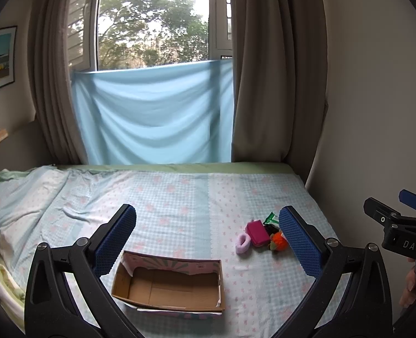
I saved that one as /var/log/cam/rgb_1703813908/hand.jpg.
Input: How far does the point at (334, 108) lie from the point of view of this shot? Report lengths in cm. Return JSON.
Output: {"value_cm": 71.8}
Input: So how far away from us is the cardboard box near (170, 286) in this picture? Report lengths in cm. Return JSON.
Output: {"value_cm": 45.2}
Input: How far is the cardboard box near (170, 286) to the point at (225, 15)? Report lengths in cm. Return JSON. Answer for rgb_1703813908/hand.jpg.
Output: {"value_cm": 140.6}
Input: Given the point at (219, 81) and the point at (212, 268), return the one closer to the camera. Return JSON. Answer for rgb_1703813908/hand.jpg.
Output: {"value": "point at (212, 268)"}
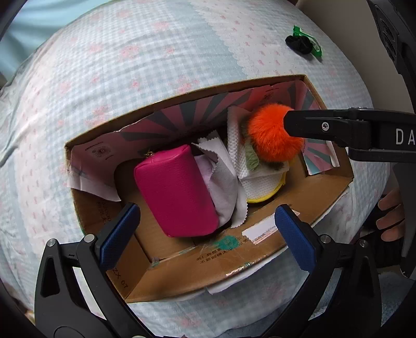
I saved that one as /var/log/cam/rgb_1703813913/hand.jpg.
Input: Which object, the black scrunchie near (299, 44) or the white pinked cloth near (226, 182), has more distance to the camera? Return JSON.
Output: {"value": "black scrunchie"}
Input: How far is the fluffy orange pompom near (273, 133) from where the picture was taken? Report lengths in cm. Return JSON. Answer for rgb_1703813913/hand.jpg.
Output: {"value_cm": 16.5}
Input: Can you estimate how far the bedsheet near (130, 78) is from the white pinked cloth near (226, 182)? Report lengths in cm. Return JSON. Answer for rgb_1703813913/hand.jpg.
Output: {"value_cm": 24.6}
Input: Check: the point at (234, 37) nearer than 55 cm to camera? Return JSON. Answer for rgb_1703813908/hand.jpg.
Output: {"value": false}
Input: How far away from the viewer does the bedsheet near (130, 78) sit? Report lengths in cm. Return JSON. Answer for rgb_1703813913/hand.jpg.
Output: {"value_cm": 24.1}
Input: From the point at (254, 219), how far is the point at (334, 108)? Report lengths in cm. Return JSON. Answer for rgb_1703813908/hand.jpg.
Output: {"value_cm": 74.5}
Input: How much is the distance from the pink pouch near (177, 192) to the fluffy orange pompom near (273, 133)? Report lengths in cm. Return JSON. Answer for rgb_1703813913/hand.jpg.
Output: {"value_cm": 12.0}
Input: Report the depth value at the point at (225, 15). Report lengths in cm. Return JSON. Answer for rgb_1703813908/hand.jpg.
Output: {"value_cm": 73.9}
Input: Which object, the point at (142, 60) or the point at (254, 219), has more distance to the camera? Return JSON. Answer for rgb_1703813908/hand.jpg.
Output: {"value": "point at (142, 60)"}
